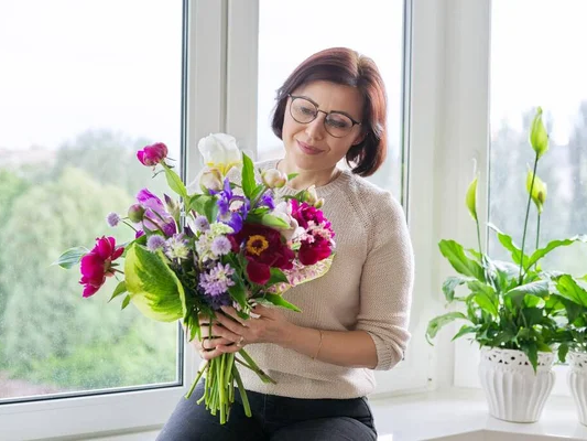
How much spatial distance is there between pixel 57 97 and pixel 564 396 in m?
1.66

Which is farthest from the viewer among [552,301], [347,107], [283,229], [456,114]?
[456,114]

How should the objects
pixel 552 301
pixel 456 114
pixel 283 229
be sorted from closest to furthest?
pixel 283 229 → pixel 552 301 → pixel 456 114

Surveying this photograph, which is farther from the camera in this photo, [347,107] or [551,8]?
[551,8]

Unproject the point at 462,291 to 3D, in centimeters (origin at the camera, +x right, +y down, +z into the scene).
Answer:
(52, 22, 229)

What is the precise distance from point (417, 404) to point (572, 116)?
0.98 meters

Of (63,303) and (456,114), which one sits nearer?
(63,303)

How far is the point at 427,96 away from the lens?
89.9 inches

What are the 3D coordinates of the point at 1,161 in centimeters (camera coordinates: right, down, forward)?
(-66, -13, 166)

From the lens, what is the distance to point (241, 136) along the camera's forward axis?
76.2 inches

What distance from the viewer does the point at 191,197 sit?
1286mm

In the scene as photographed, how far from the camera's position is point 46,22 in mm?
1705

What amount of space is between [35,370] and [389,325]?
84 cm

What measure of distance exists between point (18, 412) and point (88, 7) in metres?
0.96

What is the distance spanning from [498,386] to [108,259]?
3.91ft

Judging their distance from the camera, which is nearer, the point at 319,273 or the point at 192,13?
the point at 319,273

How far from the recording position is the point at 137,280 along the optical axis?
49.0 inches

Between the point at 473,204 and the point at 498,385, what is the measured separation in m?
0.49

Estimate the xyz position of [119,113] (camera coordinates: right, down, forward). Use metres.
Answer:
(-0.43, -0.27, 1.82)

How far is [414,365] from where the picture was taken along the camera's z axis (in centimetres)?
229

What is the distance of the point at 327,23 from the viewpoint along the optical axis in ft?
6.98

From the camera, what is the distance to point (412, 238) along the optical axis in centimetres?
229

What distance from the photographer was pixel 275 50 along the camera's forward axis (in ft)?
6.61
